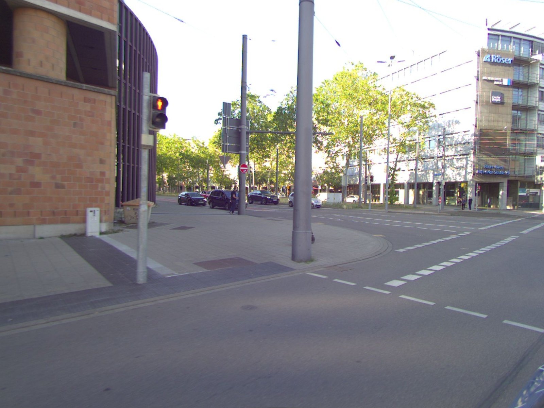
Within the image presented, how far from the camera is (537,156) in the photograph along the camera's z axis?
48.5 meters

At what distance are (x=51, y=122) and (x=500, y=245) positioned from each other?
1437cm

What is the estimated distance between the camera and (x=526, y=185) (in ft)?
166

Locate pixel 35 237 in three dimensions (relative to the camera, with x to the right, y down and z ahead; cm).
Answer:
(-676, 92, 981)

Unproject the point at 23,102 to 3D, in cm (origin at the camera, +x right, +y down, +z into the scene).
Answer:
(-692, -273, 954)

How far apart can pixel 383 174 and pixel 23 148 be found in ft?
201

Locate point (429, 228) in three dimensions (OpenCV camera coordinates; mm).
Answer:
(7434, 1106, 15737)

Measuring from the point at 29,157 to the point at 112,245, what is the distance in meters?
3.70

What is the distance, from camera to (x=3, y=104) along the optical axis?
365 inches

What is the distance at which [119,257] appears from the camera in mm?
7638

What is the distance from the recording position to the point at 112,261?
721 cm

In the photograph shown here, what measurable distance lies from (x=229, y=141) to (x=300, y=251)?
15.9 metres

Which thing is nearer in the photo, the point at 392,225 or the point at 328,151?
the point at 392,225

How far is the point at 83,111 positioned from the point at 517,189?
5909 cm

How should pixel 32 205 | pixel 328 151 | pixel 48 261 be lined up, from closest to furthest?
pixel 48 261
pixel 32 205
pixel 328 151

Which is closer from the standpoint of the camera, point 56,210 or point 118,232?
point 56,210

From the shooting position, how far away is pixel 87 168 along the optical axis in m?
10.7

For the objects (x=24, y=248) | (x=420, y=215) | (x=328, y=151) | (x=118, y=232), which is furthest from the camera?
(x=328, y=151)

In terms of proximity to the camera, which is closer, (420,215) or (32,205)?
(32,205)

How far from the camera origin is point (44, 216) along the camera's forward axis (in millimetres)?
9964

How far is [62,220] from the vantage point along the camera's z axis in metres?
10.3

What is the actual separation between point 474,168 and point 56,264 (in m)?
52.5

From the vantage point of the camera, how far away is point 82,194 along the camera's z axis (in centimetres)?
1058
